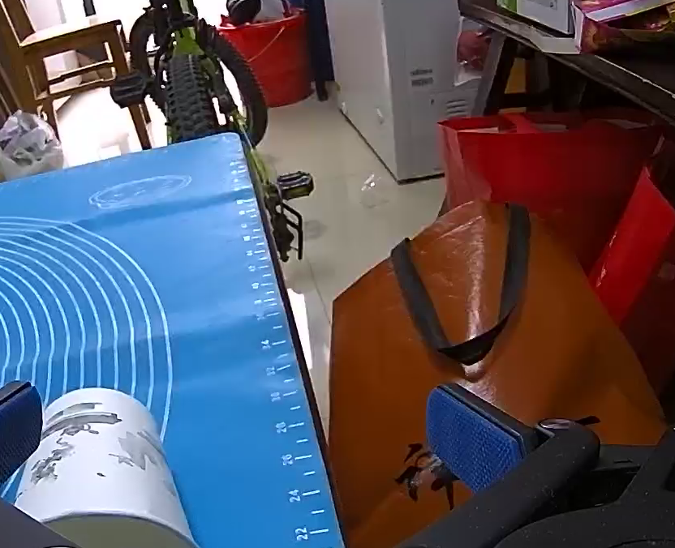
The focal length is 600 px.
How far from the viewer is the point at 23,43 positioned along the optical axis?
1605 millimetres

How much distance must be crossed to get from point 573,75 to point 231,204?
81.0 centimetres

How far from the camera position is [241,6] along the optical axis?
1904mm

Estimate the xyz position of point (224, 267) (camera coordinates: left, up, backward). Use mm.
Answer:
(70, 4, -374)

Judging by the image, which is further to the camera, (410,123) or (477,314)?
(410,123)

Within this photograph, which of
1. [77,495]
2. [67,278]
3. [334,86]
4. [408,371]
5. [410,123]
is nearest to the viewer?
[77,495]

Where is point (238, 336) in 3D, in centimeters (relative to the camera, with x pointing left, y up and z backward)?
(5.2, -3.3, -31.6)

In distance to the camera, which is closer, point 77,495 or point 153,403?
point 77,495

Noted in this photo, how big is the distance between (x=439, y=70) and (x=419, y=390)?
0.941 meters

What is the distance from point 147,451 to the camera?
0.624ft

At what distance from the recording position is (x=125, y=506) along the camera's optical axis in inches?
6.12

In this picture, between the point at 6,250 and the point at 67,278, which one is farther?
the point at 6,250

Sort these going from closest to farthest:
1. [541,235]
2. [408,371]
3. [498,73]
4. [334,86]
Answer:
1. [408,371]
2. [541,235]
3. [498,73]
4. [334,86]

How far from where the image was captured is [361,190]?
144.9 centimetres

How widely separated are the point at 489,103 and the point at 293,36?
41.85 inches

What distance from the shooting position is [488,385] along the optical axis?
1.715 feet

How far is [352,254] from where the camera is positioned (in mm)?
1233

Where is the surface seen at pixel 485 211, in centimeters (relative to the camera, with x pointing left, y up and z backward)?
(-16.1, 6.5, -64.1)

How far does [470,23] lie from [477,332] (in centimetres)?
79.9

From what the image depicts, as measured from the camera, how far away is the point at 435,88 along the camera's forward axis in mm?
1314

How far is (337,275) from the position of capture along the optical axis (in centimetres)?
118.2

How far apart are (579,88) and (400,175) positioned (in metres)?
0.547

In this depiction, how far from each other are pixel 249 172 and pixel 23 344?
0.795ft
